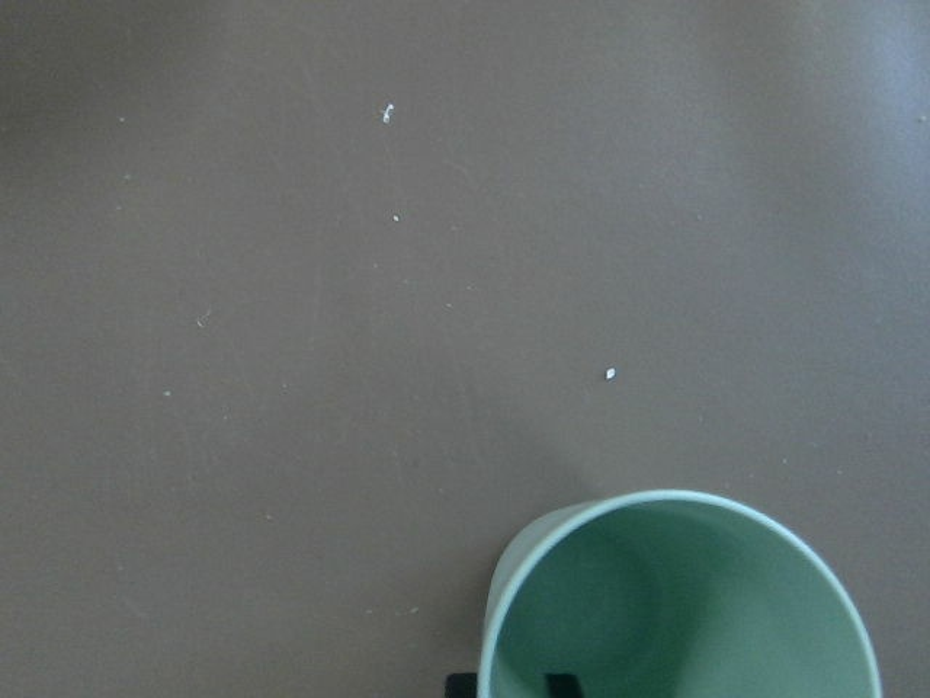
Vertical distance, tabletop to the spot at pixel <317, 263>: 0.0 centimetres
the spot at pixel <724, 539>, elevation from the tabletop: 4.0 centimetres
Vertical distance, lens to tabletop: 21.2 centimetres
